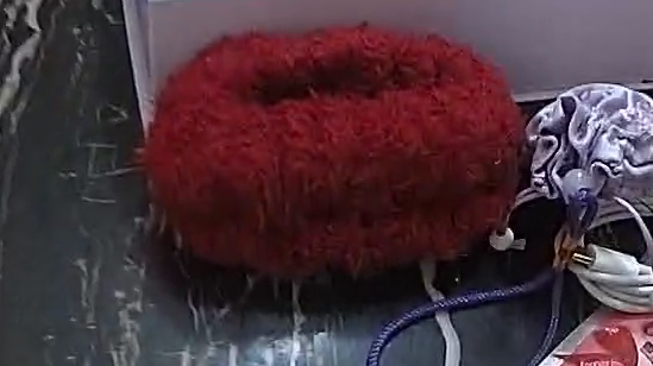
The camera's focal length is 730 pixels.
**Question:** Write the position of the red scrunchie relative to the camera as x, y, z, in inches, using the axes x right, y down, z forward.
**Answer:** (-0.1, -0.5, 7.1)

